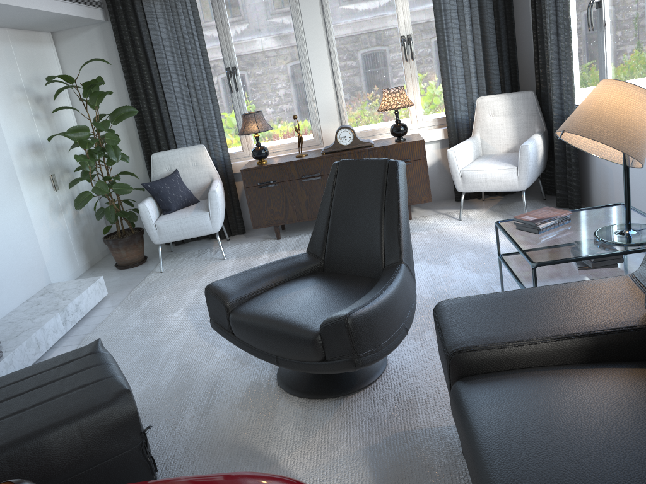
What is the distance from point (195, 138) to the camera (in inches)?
178

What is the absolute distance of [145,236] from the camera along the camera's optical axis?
4.96m

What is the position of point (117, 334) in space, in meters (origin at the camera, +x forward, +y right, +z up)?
(3.14, -1.16, -0.64)

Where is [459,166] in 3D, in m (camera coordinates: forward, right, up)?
(3.98, 0.97, 0.38)

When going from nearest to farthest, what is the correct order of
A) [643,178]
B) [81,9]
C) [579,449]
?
[579,449], [643,178], [81,9]

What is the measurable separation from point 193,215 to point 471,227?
1985 millimetres

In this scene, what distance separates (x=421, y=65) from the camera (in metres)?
4.46

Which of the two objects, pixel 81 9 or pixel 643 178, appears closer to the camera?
pixel 643 178

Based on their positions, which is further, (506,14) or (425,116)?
(425,116)

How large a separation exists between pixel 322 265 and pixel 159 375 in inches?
36.1

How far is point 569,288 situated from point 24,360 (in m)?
2.61

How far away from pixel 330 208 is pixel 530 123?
2.23 metres

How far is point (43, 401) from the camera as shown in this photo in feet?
5.86

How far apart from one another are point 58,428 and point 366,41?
3619mm

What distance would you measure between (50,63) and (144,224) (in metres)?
1.60

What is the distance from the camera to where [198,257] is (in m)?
4.33

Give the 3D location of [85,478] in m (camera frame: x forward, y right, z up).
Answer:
(1.72, -0.73, -0.80)

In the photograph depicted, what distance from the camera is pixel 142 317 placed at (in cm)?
332

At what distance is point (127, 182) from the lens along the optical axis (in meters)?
4.84

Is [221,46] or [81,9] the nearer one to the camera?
[81,9]

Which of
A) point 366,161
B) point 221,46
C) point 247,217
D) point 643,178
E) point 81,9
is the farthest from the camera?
point 247,217

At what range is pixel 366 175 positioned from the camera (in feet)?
8.04

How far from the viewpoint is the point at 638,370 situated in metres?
1.47
